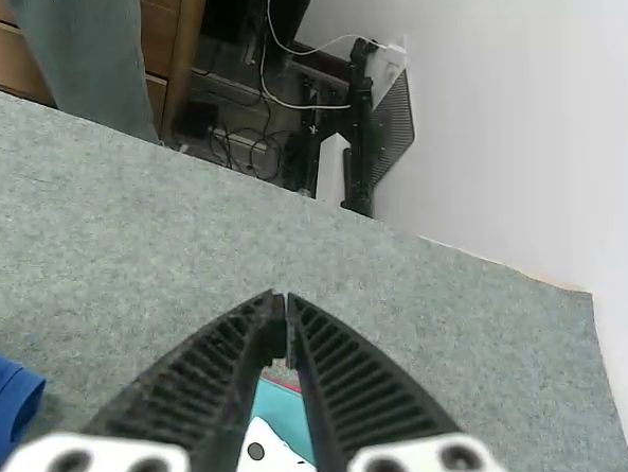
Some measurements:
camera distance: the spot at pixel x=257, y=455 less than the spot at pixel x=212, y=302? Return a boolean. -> True
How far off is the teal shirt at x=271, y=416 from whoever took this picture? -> 13 inches
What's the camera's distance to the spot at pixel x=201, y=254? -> 16 inches
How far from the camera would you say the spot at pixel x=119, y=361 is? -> 14 inches
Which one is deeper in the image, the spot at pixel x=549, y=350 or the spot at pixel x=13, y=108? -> The spot at pixel x=549, y=350
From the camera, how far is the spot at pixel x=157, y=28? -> 42 inches
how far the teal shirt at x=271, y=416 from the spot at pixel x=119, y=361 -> 5 inches
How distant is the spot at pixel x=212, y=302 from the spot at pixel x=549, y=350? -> 13 inches
